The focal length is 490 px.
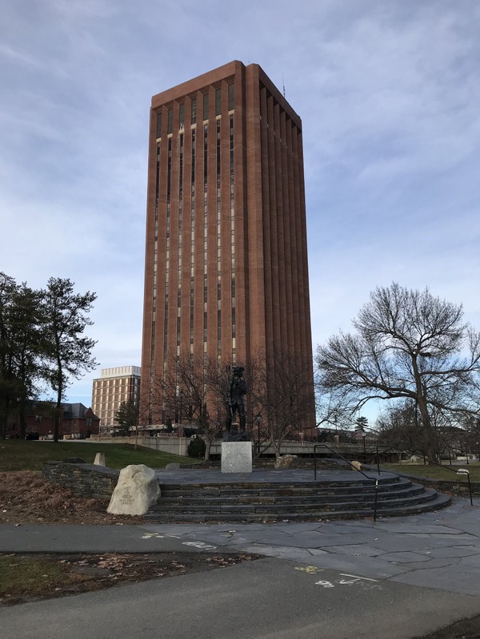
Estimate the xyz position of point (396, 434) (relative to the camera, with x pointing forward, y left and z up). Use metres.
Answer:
(30.67, -9.87, -7.25)

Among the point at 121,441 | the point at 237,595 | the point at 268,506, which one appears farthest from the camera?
the point at 121,441

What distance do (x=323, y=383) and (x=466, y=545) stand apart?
22.7 m

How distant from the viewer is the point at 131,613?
4.98m

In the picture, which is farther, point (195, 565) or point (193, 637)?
point (195, 565)

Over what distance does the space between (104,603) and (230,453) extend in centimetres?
1299

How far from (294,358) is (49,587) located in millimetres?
40811

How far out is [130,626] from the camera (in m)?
4.62

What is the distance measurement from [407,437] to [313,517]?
68.9 feet

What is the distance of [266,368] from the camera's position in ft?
135

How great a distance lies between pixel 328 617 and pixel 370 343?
91.8 ft

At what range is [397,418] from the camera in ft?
102

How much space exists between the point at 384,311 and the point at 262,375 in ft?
38.4

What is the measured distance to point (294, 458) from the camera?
22781 millimetres

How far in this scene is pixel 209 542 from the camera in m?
8.47

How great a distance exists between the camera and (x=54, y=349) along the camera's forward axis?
1396 inches

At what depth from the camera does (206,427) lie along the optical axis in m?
35.8

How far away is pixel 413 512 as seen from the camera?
1210cm

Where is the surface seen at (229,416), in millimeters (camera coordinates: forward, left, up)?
(19984, 444, -3997)

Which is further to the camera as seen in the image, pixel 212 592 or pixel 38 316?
pixel 38 316

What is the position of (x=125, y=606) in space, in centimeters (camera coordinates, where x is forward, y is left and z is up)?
(516, 122, -306)

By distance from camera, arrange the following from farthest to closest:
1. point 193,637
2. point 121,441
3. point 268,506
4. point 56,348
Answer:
point 121,441 → point 56,348 → point 268,506 → point 193,637

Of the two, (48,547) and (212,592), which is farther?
(48,547)
